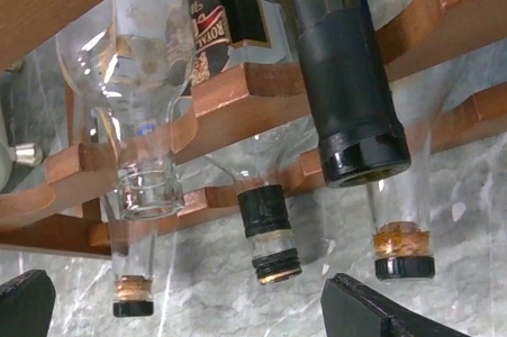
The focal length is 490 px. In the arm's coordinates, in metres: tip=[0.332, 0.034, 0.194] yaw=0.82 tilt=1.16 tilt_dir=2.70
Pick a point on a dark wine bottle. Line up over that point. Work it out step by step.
Dark wine bottle: pixel (350, 81)
Spot straight below the gripper: (367, 302)
Error right in the image ≈ 0.043 m, after correcting for the viewing angle (in raw pixels, the point is left of the landing spot)
Error up in the image ≈ 0.069 m
Image right, in the arm's axes = (cos(yaw), sin(yaw)) = (cos(0.82), sin(0.82)) = (0.682, 0.731)
Image up, in the arm's axes = (-sin(yaw), cos(yaw)) = (-0.731, 0.682)
Move = error right × image right + error up × image up = 0.043 × (0.682, 0.731) + 0.069 × (-0.731, 0.682) = (-0.021, 0.078) m
Goal = tip + move = (0.332, 0.034) + (-0.021, 0.078) = (0.311, 0.112) m
Length of the move = √((-0.021)² + 0.078²) = 0.081 m
Lined up already (within 0.02 m)? 0.081 ≥ 0.02, so no
